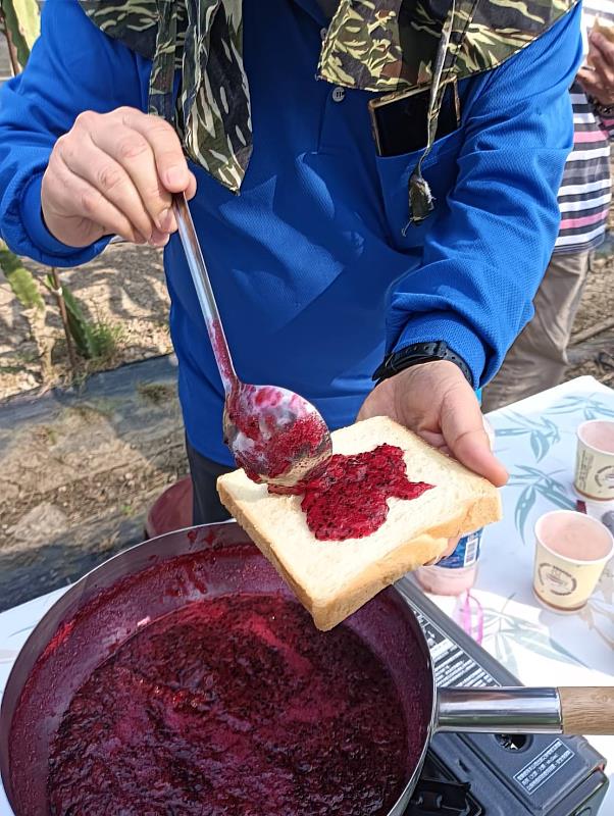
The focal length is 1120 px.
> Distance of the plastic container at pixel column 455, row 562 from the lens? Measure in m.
0.686m.
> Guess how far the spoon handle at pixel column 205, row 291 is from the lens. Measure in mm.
612mm.
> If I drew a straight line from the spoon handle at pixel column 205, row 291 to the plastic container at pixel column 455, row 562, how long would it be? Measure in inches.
9.0in.
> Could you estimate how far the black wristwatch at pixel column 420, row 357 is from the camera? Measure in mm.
631mm.
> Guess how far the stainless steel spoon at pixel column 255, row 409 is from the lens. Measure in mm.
607mm.
